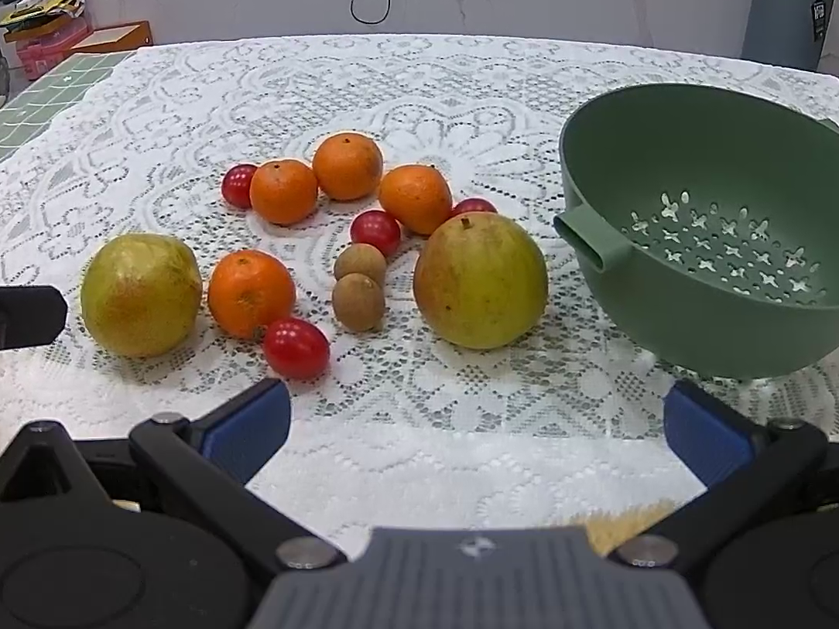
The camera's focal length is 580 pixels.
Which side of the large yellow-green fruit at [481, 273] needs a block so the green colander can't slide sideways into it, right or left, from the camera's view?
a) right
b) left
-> a
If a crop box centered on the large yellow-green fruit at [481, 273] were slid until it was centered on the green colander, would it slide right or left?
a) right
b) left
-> a
